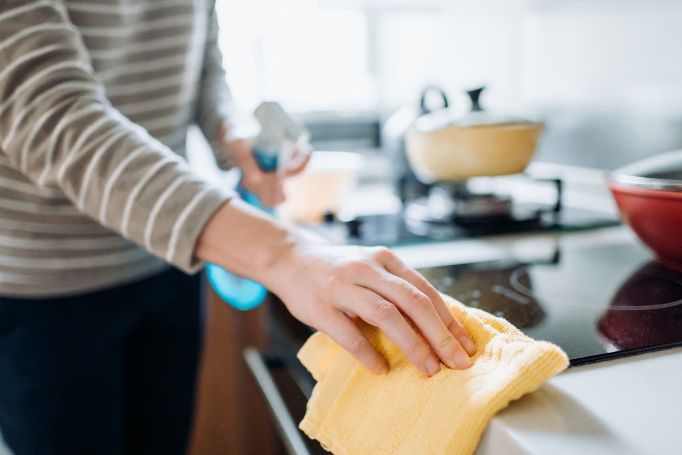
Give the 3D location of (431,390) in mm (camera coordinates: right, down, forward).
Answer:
(56, 102, 341)

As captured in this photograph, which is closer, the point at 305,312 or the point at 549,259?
the point at 305,312

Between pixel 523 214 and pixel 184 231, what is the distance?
0.66 meters

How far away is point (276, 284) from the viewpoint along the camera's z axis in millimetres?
408

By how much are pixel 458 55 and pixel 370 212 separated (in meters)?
0.64

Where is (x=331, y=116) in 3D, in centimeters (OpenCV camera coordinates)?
(-3, -31, 150)

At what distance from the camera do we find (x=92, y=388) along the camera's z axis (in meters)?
0.67

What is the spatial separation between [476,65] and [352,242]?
82cm

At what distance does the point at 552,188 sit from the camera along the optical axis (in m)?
1.16

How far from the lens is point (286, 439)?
0.72 metres

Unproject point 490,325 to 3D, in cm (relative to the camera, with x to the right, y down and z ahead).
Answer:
(11, 7, 40)

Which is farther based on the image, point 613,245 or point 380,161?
point 380,161

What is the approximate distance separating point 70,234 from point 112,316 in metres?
0.12

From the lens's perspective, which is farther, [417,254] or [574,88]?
[574,88]

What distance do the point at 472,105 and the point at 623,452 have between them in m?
0.70

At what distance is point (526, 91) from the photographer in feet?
4.17

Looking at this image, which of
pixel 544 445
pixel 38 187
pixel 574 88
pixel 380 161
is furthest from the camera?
pixel 380 161

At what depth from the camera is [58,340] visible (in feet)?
2.10

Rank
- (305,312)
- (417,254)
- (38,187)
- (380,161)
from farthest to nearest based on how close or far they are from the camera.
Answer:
(380,161), (417,254), (38,187), (305,312)

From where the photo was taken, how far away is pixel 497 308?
20.2 inches

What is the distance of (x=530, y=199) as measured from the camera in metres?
1.17

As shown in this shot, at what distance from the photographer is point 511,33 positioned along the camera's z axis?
1297 millimetres

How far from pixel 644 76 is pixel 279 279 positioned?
809 millimetres
